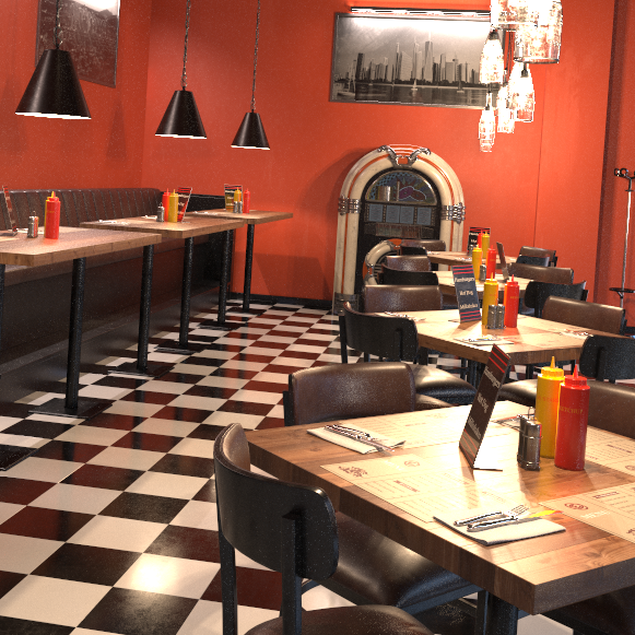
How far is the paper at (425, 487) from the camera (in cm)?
204.4
